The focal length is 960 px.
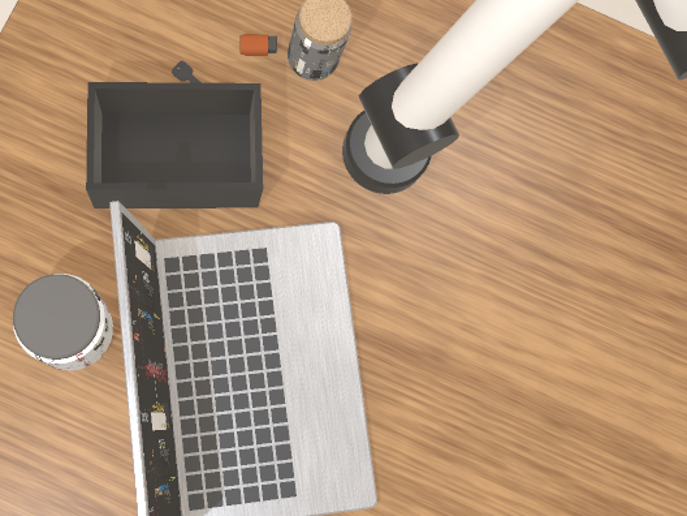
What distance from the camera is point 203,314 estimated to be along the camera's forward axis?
1018mm

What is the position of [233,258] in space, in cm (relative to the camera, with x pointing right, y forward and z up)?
(-11.9, 103.4, -0.1)

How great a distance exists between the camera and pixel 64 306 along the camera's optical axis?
0.890 metres

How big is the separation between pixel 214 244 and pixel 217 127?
13.6 cm

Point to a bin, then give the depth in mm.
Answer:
[175, 145], 1056 mm

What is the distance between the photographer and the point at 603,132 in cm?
113.9

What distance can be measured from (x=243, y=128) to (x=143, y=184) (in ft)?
0.520

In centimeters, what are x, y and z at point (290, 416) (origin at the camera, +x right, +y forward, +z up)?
(-5.6, 101.3, -16.6)

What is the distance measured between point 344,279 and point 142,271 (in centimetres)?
23.5

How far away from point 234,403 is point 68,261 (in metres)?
0.235

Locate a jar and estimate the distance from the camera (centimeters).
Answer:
[319, 35], 98.6 centimeters

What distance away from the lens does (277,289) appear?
1035 millimetres

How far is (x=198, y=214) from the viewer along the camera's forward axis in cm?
104.9

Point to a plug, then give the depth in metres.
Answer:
(258, 44), 1.074 metres

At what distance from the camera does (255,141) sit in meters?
0.988

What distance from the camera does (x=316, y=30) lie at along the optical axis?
0.987m

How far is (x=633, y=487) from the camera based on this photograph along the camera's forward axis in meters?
1.068
